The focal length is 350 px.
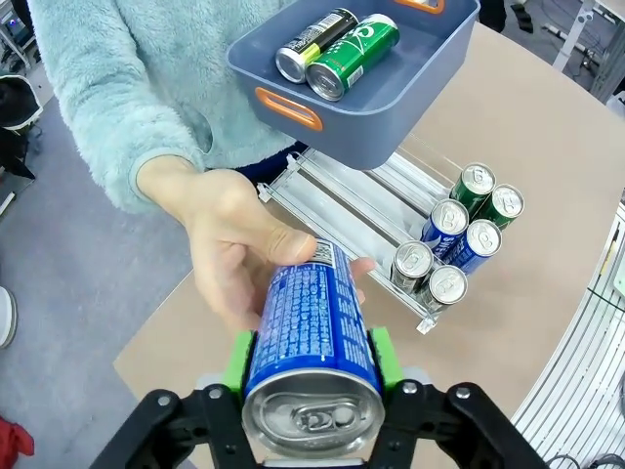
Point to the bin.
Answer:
(391, 98)

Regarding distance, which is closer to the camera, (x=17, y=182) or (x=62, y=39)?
(x=62, y=39)

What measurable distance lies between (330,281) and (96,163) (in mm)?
280

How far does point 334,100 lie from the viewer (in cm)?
37.9

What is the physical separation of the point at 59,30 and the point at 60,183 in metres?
2.09

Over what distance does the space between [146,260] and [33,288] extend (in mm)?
886

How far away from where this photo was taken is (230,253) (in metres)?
0.22

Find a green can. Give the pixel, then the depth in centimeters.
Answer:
[354, 54], 35.1 centimeters

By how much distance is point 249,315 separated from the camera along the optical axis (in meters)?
0.22

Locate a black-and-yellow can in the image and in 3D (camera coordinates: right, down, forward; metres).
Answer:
(312, 41), at (-0.002, -0.226, 0.364)

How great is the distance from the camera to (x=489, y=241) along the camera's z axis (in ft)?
1.41

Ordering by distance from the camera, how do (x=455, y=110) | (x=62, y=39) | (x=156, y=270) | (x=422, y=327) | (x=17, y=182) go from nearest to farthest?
(x=62, y=39)
(x=422, y=327)
(x=455, y=110)
(x=156, y=270)
(x=17, y=182)

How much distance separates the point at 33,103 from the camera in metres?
1.77

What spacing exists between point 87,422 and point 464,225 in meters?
1.88

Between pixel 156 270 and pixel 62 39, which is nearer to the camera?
pixel 62 39

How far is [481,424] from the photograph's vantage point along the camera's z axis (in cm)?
7.9

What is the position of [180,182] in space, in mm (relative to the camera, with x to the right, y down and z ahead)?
(-102, -41, 250)

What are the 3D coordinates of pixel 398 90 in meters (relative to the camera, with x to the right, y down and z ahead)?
(0.099, -0.173, 0.383)

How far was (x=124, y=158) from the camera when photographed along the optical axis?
280 mm

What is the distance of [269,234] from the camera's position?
7.95 inches
